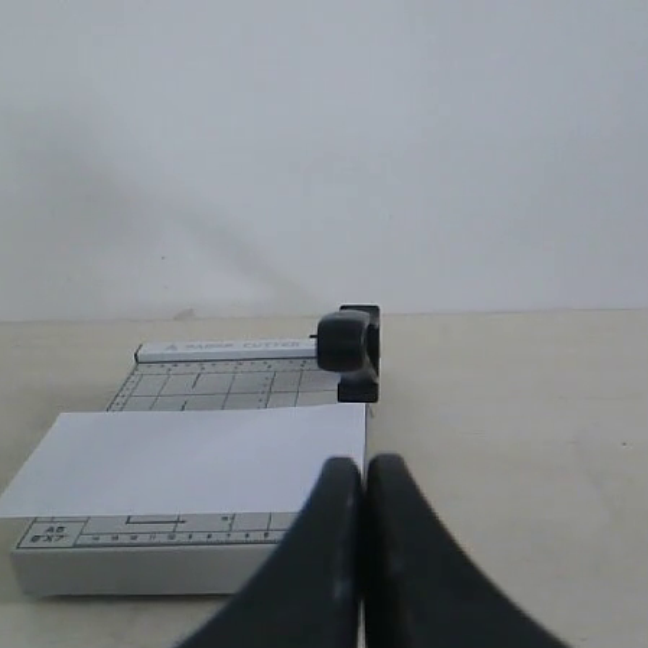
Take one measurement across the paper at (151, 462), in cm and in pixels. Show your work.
Physical span: about 20.9 cm
Edges: (22, 467), (362, 456)
Span in the image = sqrt((362 - 22)^2 + (467 - 456)^2) = 340 px
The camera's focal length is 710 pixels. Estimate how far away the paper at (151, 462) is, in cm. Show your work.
Distance = focal length * physical span / span in the image = 710 * 20.9 / 340 = 43.6 cm
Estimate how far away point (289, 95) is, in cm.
61.2
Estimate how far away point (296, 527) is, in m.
0.091
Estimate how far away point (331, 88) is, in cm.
60.7
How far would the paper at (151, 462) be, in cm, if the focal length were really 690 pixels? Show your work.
Distance = focal length * physical span / span in the image = 690 * 20.9 / 340 = 42.4 cm
